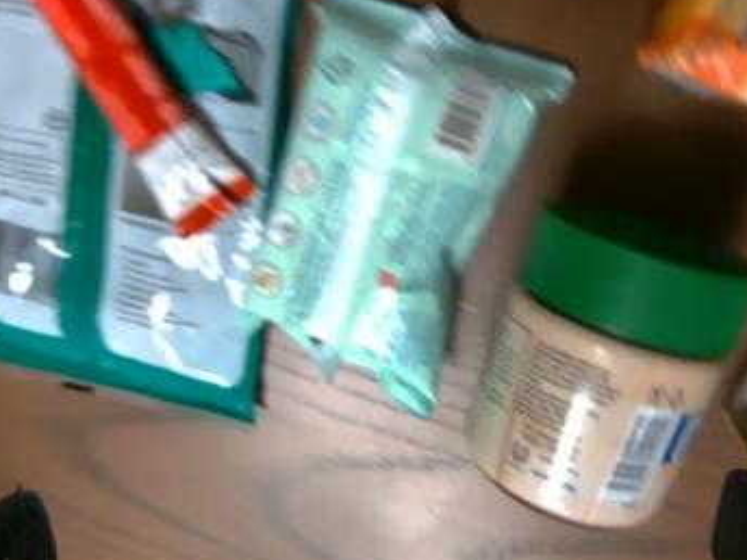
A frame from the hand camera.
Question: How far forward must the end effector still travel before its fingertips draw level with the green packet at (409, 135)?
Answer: Roughly 0.150 m.

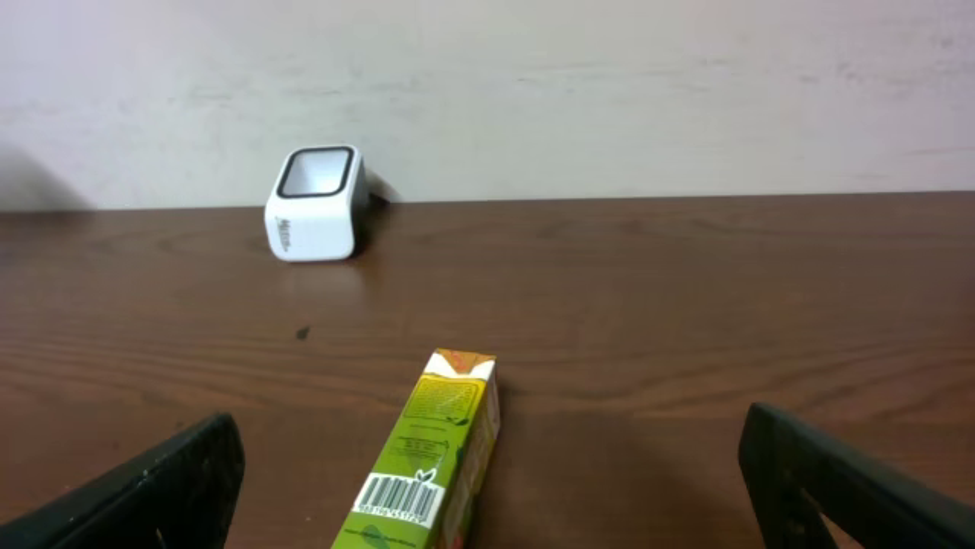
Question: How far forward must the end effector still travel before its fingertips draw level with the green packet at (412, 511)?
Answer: Roughly 0.069 m.

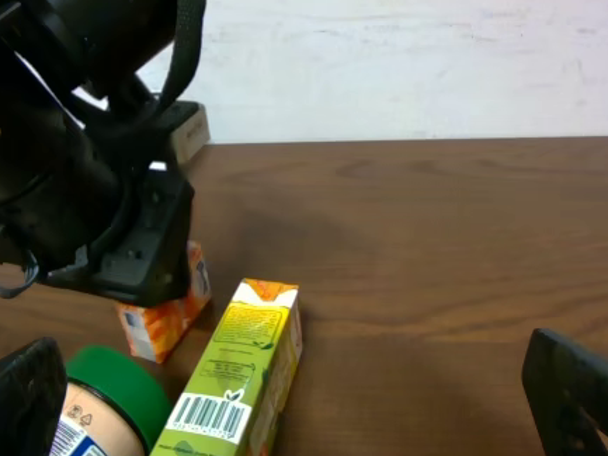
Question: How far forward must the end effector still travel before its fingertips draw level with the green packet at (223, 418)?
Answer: Roughly 0.074 m.

